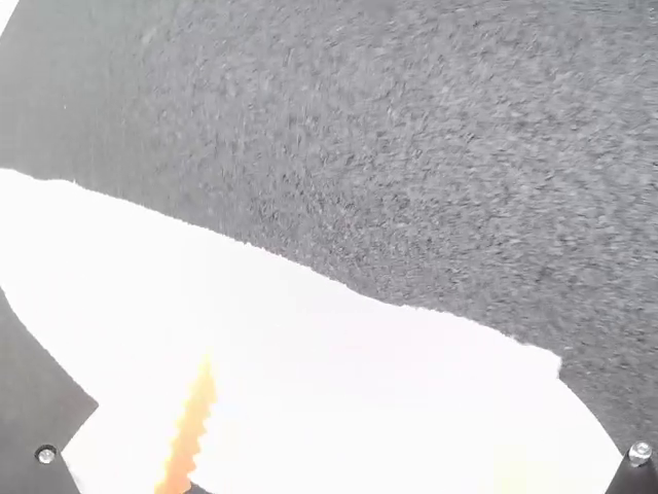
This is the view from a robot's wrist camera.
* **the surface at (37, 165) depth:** 15.8 inches
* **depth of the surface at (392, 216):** 9.3 inches
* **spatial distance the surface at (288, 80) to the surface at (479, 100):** 4.1 inches
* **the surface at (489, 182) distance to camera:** 8.5 inches
